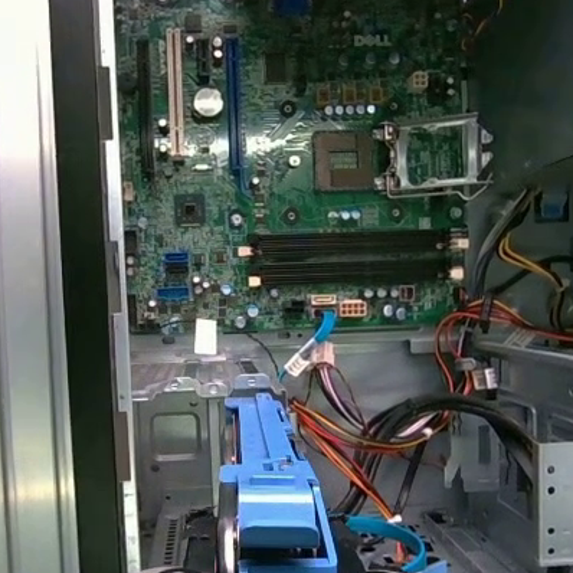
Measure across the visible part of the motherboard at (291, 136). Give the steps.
Real span ≈ 22.2 cm
Opposite edges: (290, 11), (294, 326)
Span in pixels = √((294 - 290)² + (326 - 11)²) = 315 px
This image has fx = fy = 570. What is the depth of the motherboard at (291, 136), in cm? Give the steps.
Depth = focal length × real span / span in pixels = 570 × 22.2 / 315 = 40.2 cm
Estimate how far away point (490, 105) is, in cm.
37.8
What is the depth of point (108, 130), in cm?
25.0
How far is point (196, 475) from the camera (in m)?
0.426
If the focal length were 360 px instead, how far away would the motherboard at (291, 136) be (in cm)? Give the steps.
Depth = focal length × real span / span in pixels = 360 × 22.2 / 315 = 25.4 cm
